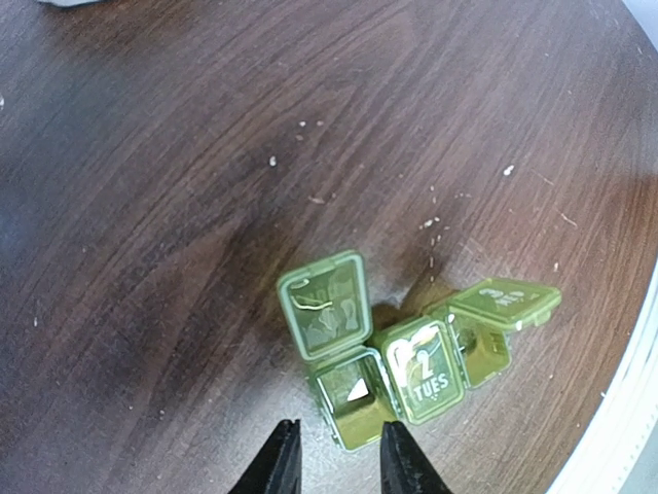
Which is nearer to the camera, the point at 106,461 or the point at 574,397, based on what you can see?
the point at 106,461

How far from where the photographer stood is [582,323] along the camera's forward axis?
0.604 ft

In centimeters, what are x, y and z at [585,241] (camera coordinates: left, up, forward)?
(-16.1, 1.0, 18.6)

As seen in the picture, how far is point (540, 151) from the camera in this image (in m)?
0.177

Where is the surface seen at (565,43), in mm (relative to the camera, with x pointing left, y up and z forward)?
(-177, 166, 193)

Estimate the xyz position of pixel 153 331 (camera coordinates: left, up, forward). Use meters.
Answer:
(0.075, -0.030, 0.126)

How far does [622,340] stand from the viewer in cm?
19.8

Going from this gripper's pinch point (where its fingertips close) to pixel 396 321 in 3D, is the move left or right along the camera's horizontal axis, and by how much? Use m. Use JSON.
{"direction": "right", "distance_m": 0.025}

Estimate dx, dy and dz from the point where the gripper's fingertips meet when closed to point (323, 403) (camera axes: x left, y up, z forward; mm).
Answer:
(7, -8, 42)

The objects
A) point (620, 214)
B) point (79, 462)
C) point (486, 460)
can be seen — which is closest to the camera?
point (79, 462)

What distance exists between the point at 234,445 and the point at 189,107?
0.148m

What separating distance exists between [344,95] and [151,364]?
5.75 inches

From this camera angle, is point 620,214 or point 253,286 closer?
point 253,286

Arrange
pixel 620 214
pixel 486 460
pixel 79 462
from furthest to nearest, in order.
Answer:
pixel 620 214 → pixel 486 460 → pixel 79 462

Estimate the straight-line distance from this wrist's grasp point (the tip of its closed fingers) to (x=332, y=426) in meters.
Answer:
0.043

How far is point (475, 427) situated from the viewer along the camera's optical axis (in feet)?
0.532

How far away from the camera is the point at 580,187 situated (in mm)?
186

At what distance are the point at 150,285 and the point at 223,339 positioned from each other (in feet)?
0.122

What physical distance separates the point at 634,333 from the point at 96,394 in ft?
1.164

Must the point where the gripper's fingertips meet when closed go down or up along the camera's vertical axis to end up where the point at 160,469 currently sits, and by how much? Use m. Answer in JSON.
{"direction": "down", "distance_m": 0.044}

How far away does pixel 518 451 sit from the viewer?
0.170 m

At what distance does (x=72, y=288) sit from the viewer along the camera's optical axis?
11.7cm

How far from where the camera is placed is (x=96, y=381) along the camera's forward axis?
0.118 meters

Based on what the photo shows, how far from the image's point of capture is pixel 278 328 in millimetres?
139

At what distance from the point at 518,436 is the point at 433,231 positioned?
0.449 feet

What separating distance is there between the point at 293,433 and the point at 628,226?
274mm

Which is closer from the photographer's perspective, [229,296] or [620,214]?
[229,296]
